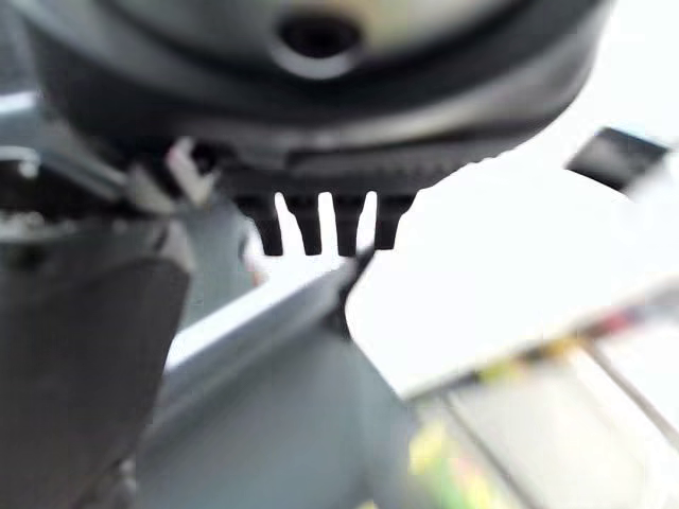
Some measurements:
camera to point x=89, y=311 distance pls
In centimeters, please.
6 cm
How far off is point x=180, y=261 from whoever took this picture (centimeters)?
8 cm
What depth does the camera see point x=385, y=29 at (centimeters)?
4 cm
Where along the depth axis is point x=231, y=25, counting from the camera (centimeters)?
4 cm
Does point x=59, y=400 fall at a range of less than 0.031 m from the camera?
No
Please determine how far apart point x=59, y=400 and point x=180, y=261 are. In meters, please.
0.03 m
